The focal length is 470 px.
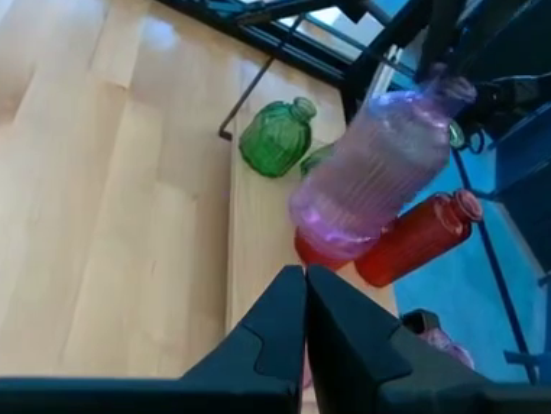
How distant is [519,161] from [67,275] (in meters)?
3.077

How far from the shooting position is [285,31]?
0.734 metres

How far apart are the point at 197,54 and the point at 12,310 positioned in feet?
1.338

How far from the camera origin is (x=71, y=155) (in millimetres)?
435

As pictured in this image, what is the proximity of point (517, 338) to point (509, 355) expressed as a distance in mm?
140

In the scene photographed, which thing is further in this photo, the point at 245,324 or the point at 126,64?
the point at 126,64

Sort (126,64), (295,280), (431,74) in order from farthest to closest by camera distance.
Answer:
1. (126,64)
2. (431,74)
3. (295,280)

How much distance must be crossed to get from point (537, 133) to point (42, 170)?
10.380 ft

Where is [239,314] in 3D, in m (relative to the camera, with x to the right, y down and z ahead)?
(-0.031, 0.091, 0.396)

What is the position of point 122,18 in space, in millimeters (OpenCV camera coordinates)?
(-193, -237, 575)

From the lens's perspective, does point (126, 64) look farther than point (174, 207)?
Yes

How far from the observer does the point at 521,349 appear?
2.165 metres

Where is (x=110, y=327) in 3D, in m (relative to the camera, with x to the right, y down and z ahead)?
(-0.134, 0.098, 0.375)

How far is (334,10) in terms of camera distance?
0.792m

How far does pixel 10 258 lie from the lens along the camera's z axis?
0.359 metres

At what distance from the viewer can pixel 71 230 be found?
39.8cm

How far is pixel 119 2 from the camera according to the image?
58.8 centimetres

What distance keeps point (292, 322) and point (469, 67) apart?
0.223 metres

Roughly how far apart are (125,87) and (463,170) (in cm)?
271.3

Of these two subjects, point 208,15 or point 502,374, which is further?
point 502,374

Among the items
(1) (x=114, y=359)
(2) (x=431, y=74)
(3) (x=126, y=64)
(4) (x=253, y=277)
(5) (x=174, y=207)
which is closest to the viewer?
(2) (x=431, y=74)

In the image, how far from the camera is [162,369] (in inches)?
15.01

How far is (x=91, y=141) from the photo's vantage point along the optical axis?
457 mm
